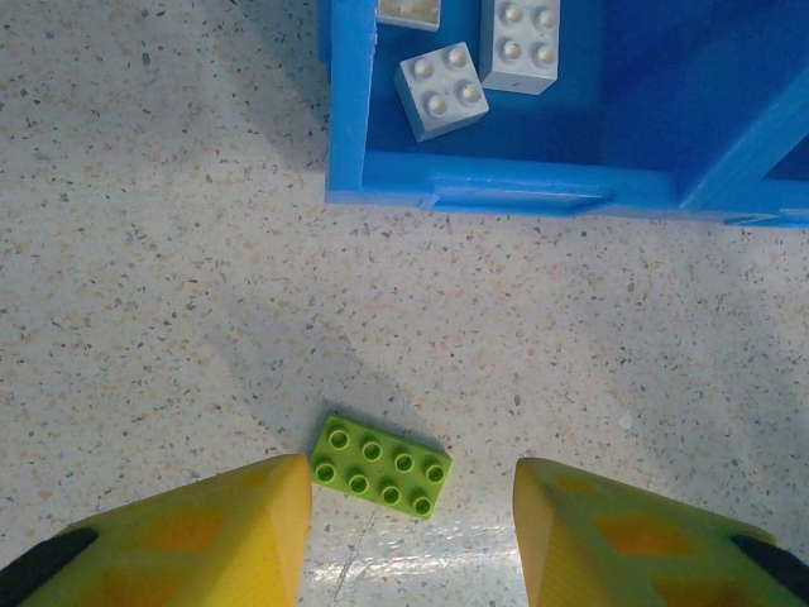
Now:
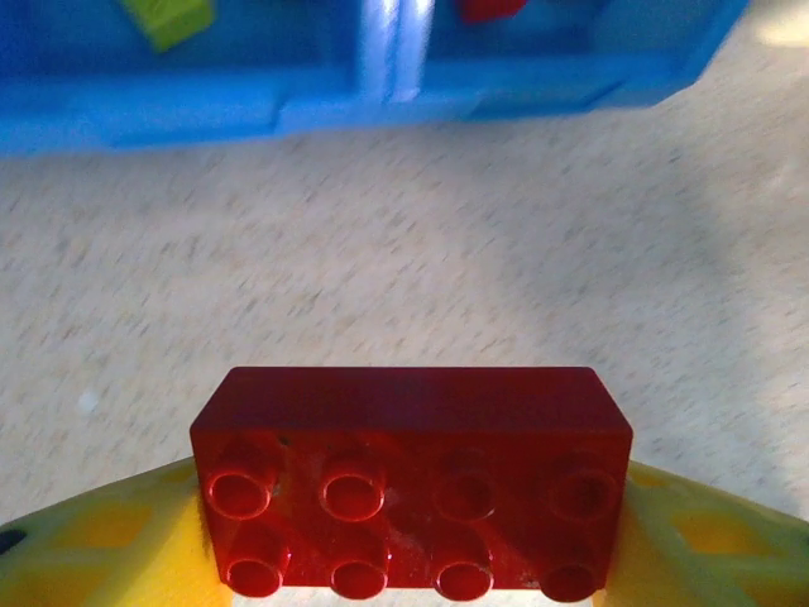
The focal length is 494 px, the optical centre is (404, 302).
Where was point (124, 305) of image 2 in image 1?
[664, 345]
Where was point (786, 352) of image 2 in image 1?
out of view
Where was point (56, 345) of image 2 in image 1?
[614, 370]
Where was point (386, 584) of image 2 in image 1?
moved
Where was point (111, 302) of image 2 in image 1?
[656, 341]
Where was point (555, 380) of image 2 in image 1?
on the gripper
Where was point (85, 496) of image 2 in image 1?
on the gripper
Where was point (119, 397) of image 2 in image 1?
[648, 420]
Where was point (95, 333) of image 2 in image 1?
[641, 364]
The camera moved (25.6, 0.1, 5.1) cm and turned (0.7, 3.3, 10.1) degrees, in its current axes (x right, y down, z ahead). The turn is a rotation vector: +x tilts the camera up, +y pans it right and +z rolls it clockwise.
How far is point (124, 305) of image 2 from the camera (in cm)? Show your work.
Match in image 1: (664, 345)
Lens distortion: small
Corrected for the turn = (664, 345) rotated by (-0.7, -3.3, -10.1) degrees = (633, 307)
Parallax in x = 633 - 124 = 509 px
Pixels from centre = 633 - 404 = 229 px
Depth = (focal length × move right - pixels from centre × move ahead) / parallax = (494 × 25.6 - 229 × 5.1) / 509 = (12646.4 - 1167.9) / 509 = 11478.5 / 509 = 22.6 cm
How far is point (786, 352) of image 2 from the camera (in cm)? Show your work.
Match in image 1: out of view, so can't triangulate
Estimated depth ≈ 30.9 cm
